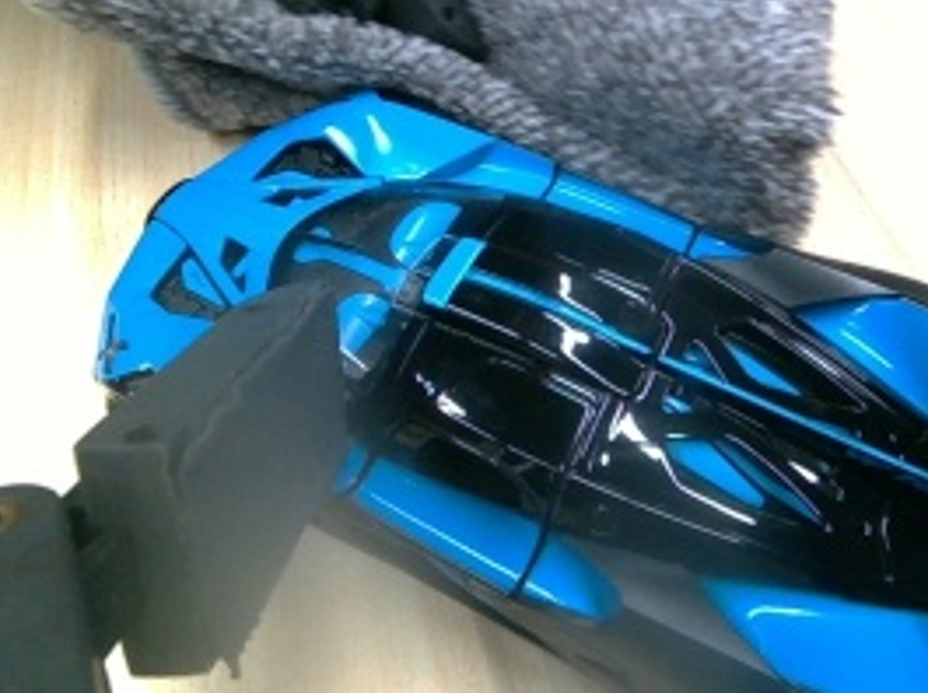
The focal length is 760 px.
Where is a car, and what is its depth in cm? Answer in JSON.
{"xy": [646, 460], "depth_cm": 8.3}
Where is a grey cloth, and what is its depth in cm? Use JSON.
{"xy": [649, 1], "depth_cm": 11.6}
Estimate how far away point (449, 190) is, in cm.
10.8
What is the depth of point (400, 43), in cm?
12.8
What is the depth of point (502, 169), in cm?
11.2
